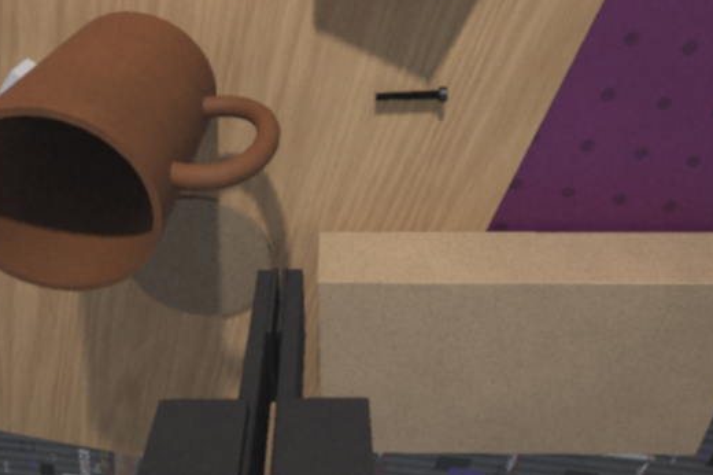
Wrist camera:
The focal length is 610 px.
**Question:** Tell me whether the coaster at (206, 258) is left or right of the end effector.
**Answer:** left

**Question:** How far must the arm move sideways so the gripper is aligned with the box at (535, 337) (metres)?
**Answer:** right: 0.120 metres

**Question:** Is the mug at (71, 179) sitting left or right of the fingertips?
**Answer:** left

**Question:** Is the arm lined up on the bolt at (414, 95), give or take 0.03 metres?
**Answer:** no

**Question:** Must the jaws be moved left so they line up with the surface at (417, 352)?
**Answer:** no

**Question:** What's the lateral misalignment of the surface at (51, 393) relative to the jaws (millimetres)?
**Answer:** left: 180 millimetres

